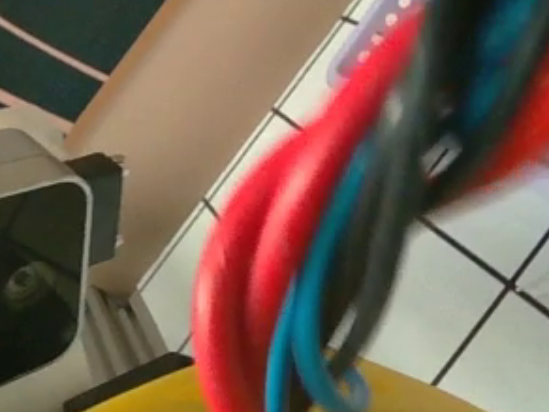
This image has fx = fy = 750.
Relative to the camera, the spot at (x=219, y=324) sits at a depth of 61 millimeters.
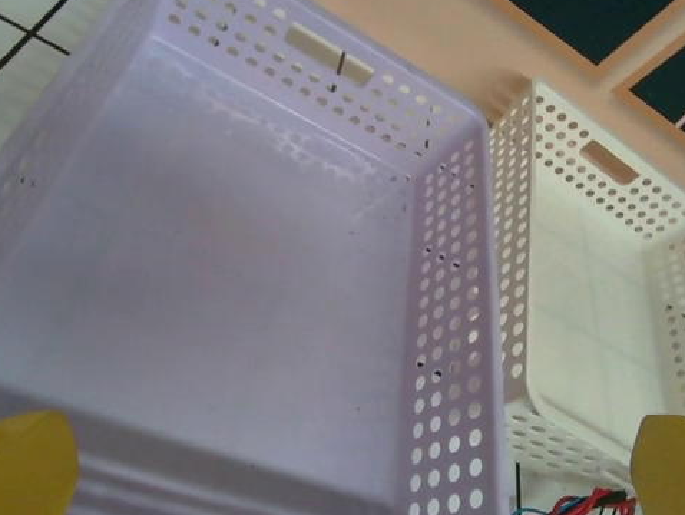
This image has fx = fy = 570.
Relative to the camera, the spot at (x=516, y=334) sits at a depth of 340 millimeters.
